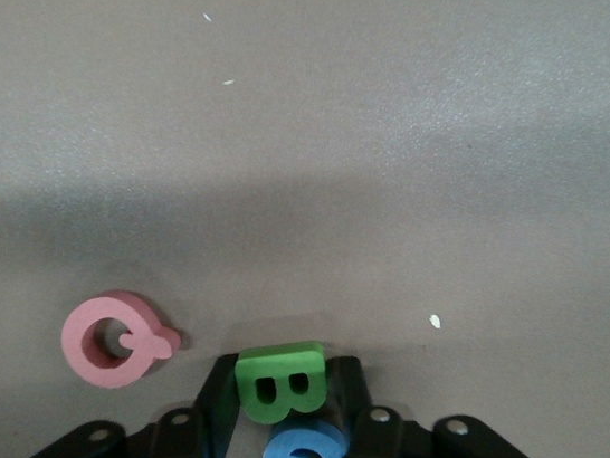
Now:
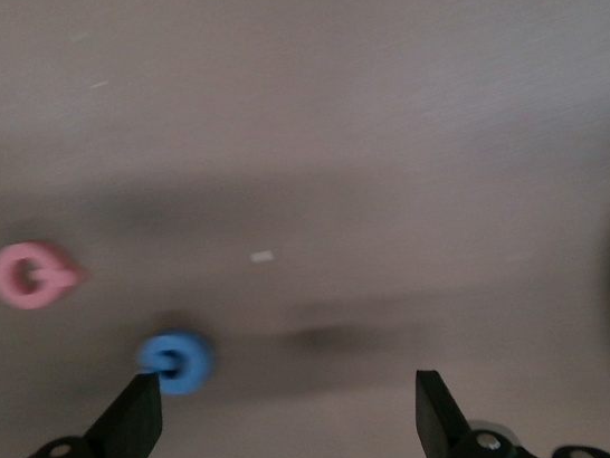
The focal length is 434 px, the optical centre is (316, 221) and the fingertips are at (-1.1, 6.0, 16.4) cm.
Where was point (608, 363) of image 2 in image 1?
out of view
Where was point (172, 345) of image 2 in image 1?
[301, 443]
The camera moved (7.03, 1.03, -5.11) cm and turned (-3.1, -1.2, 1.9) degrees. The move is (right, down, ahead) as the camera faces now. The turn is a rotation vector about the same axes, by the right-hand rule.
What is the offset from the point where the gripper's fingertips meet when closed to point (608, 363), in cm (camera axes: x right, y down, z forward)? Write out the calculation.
Match in image 1: out of view, so can't triangulate
Depth ≈ 20.5 cm
Right of the camera ≈ 14.0 cm
Down from the camera ≈ 6.8 cm
Offset = (right, down, depth) − fingertips = (14.0, 6.8, 20.5) − (-1.1, 6.0, 16.4) = (15.1, 0.8, 4.1) cm
Between the fingers? no
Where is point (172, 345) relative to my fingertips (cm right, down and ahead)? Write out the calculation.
Match in image 1: (301, 443)
Lens distortion: small
Without the rotation = (301, 443) rotated by (3.1, 1.2, -1.9) degrees = (317, 414)
Disparity in x = 317 − 172 = 145 px
Pixels from centre = 317 − 316 = 1 px
Depth = (focal length × move right − pixels from centre × move ahead) / disparity = (434 × 7.03 − 1 × (-5.11)) / 145 = (3051.02 − (-5.11)) / 145 = 3056.13 / 145 = 21.1 cm
Right of the camera = (x − centre x) × depth / focal length = (172 − 316) × 21.1 / 434 = -7.0 cm
Down from the camera = (y − centre y) × depth / focal length = (345 − 221) × 21.1 / 434 = 6.0 cm
Offset = (right, down, depth) − fingertips = (-7.0, 6.0, 21.1) − (-1.1, 6.0, 16.4) = (-5.9, 0.0, 4.7) cm
Between the fingers? no
